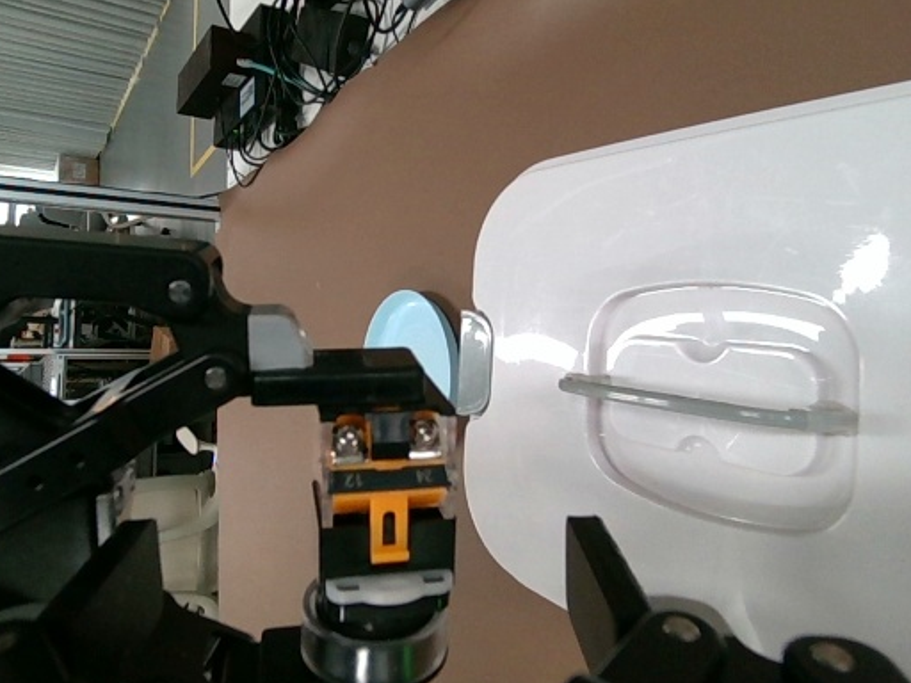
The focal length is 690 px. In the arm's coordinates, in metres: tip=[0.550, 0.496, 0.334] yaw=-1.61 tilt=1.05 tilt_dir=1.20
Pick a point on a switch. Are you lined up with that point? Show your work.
Switch: at (385, 516)
Spot straight below the gripper: (790, 475)
Gap right in the picture: about 0.011 m (measured parallel to the ground, though from here the point appears left of the landing spot)
Gap up in the picture: about 0.005 m (measured parallel to the ground, though from here the point appears below the landing spot)
Picture right, in the arm's axes = (cos(yaw), sin(yaw)) = (cos(-1.61), sin(-1.61)) = (-0.039, -0.999)
Picture up, in the arm's axes = (-sin(yaw), cos(yaw)) = (0.999, -0.039)
Move = gap right * picture right + gap up * picture up = 0.011 * (-0.039, -0.999) + 0.005 * (0.999, -0.039) = (0.005, -0.011) m
New position = tip + move = (0.550, 0.496) + (0.005, -0.011) = (0.555, 0.485) m
Distance to move = sqrt(0.005^2 + (-0.011)^2) = 0.012 m
Lined up (within 0.02 m)? 0.012 < 0.02, so yes
